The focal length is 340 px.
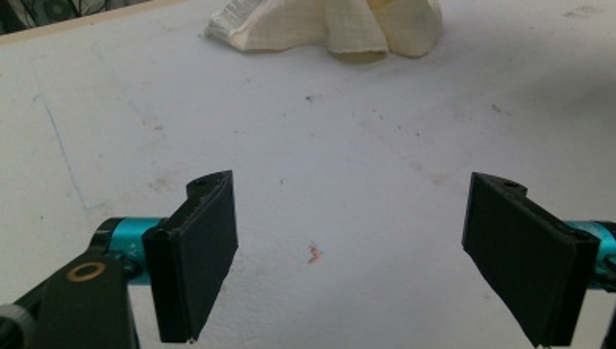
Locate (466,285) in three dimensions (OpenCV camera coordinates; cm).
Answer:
(7.9, 5.5, 16.7)

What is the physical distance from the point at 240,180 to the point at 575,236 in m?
0.177

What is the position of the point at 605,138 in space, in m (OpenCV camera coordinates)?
(0.213, -0.026, 0.238)

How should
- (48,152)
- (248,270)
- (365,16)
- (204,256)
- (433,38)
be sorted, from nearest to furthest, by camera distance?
(204,256) → (248,270) → (48,152) → (365,16) → (433,38)

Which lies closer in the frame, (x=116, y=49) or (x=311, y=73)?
(x=311, y=73)

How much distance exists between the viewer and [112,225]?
3.26 inches

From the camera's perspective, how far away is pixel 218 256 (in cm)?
9.0

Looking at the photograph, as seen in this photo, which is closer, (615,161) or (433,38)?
(615,161)

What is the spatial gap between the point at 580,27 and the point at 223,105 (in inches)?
14.93

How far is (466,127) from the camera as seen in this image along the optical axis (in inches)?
9.74

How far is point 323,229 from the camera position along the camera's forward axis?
0.625ft

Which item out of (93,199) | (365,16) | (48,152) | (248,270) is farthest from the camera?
(365,16)

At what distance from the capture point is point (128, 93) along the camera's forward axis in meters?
0.281

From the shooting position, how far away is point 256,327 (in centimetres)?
15.6

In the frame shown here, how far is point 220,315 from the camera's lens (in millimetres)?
160

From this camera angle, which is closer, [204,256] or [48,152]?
[204,256]

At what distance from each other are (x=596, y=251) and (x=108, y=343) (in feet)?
0.281

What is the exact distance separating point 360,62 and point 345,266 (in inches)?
7.98

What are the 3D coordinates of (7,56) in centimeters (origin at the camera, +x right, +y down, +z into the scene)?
(-27.9, -11.0, 32.6)

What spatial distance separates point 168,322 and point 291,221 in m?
0.124

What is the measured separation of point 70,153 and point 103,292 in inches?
8.57

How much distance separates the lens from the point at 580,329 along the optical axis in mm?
152

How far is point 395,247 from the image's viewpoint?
182 mm
